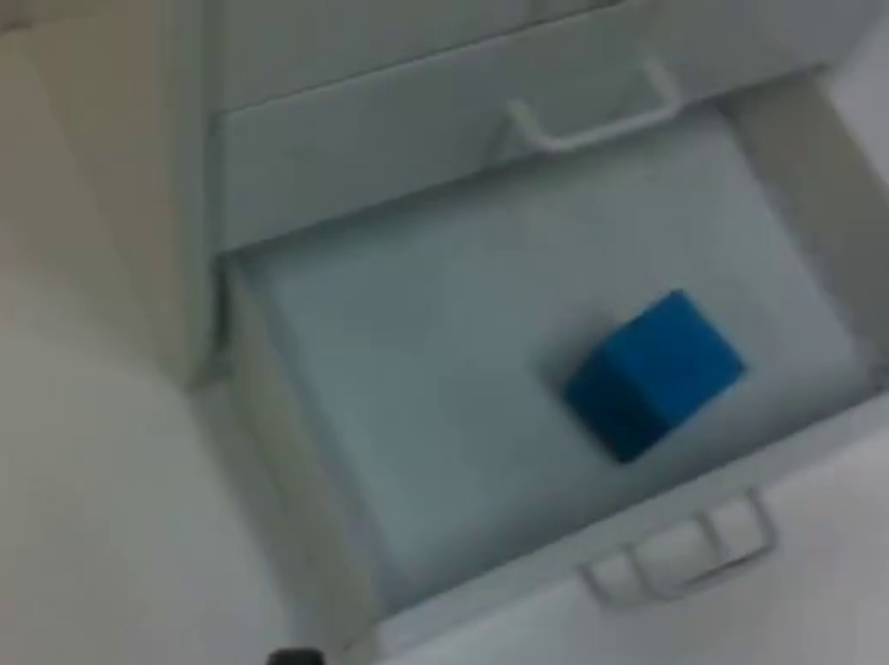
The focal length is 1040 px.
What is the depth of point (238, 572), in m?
0.462
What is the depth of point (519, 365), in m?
0.523
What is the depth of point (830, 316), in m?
0.550
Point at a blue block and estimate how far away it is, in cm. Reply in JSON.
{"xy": [668, 362], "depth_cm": 46.6}
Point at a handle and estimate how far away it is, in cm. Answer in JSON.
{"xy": [531, 128], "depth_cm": 42.5}
